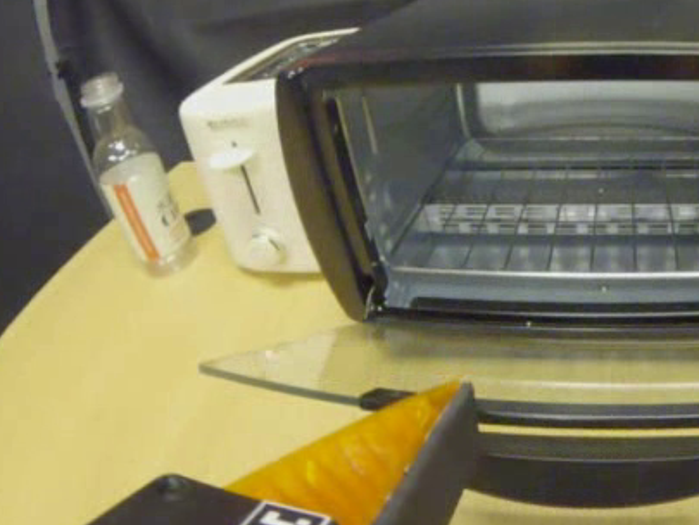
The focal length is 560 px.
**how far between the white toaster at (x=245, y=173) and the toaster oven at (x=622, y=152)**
29 cm

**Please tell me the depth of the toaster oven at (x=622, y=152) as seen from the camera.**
40 cm

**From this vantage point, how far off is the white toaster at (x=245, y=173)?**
39 cm

